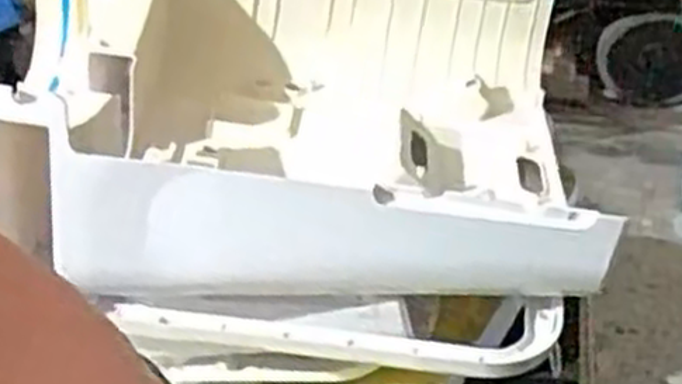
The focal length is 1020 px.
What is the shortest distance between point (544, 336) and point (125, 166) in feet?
1.135

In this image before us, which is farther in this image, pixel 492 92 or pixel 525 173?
pixel 492 92

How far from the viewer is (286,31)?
1.098 m

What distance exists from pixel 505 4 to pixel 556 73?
0.382m

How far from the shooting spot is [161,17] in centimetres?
109.0

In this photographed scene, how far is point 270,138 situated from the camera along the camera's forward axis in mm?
1005

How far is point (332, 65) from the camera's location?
1.084 meters

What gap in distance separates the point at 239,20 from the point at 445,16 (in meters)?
0.214

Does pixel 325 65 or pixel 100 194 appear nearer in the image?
pixel 100 194

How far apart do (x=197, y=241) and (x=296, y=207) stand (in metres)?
0.077

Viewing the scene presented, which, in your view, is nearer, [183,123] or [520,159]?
[520,159]

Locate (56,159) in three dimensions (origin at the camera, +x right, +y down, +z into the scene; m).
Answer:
(-0.195, -0.022, 0.694)

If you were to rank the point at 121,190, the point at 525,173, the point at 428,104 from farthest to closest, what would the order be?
1. the point at 428,104
2. the point at 525,173
3. the point at 121,190

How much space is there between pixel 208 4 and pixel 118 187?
41.8cm

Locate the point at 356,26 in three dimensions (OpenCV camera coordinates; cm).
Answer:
(1.6, -17.4, 107.4)

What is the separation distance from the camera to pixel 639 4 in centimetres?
130.5

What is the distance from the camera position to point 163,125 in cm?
110.8

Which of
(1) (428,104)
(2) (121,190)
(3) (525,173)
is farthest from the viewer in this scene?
(1) (428,104)

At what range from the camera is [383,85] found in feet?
3.542

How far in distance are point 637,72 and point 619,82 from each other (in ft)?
0.098

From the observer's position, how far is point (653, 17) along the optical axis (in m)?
1.299

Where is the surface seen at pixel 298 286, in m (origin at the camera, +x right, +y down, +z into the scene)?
(-0.032, 0.072, 0.778)

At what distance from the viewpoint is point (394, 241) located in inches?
28.57
